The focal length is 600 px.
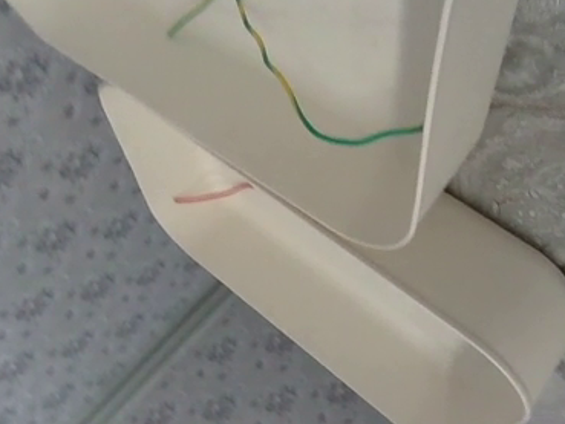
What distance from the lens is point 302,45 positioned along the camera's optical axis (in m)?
0.359

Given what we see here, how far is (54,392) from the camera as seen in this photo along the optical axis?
2.432 feet

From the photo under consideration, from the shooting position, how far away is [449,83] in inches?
8.04

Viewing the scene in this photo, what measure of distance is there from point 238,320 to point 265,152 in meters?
0.573

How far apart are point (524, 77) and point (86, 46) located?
295 mm

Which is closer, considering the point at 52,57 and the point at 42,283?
the point at 52,57

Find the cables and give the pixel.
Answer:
(362, 141)

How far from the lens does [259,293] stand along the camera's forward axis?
58.9 cm

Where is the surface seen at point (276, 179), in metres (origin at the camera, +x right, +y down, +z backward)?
(-0.004, -0.018, -0.346)

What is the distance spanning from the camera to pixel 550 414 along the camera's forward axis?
49.1 centimetres

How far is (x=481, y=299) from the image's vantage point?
322mm

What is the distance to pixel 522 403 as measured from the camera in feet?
1.140

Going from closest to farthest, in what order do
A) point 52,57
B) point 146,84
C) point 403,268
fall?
point 403,268 < point 146,84 < point 52,57

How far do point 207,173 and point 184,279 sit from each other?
0.276 meters

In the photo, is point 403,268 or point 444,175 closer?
point 444,175

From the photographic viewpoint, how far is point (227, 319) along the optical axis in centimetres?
89.5

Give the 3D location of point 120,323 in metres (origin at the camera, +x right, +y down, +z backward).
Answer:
(-0.216, 0.149, -0.775)

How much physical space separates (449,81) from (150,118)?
0.347 meters
